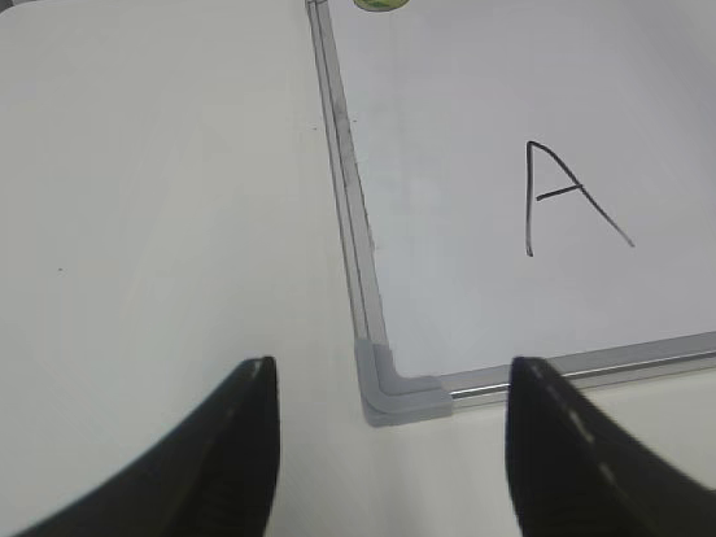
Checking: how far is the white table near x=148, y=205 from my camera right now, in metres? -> 0.465 metres
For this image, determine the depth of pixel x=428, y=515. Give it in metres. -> 0.323 metres
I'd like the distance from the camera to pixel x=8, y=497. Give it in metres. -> 0.351 metres
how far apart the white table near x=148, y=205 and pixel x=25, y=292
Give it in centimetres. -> 9.8 centimetres
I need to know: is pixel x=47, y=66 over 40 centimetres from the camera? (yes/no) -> yes
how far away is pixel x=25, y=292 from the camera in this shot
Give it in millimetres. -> 430 millimetres
